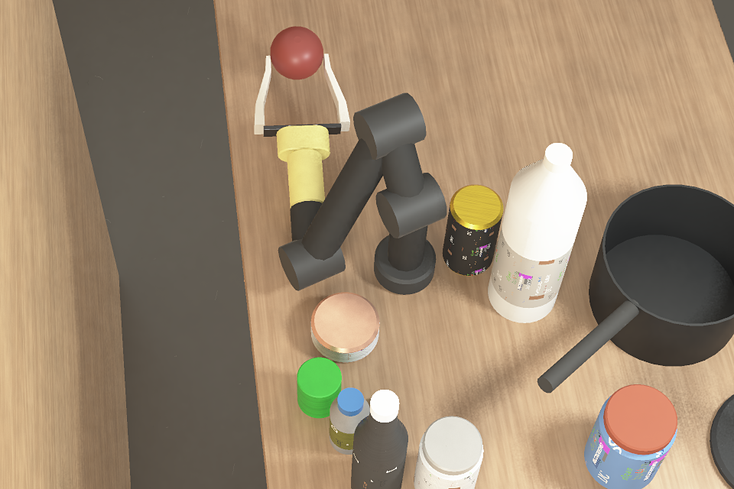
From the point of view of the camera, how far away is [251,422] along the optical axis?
2657mm

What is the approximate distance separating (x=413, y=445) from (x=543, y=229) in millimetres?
312

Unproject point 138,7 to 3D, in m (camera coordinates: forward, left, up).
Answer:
(3.182, 0.529, 0.548)

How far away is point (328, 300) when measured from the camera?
171.2 centimetres

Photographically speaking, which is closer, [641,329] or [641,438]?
[641,438]

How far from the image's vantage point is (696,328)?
1626mm

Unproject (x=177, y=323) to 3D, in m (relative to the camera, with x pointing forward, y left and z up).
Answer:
(2.761, 0.381, -0.159)

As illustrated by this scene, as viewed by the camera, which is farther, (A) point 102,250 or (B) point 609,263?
(A) point 102,250

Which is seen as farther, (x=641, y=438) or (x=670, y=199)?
(x=670, y=199)

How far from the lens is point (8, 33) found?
159.3cm

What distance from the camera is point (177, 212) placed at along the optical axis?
9.503 feet

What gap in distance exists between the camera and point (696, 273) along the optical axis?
1.79 m

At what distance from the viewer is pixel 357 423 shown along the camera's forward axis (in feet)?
5.18

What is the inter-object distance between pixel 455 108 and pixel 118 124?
1.28 meters

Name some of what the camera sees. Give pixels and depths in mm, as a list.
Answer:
- bottle [346, 419]: 1573 mm
- can [345, 327]: 1693 mm

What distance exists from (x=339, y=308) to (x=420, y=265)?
120mm

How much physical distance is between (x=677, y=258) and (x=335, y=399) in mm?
512

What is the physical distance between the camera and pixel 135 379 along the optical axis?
2.69 m
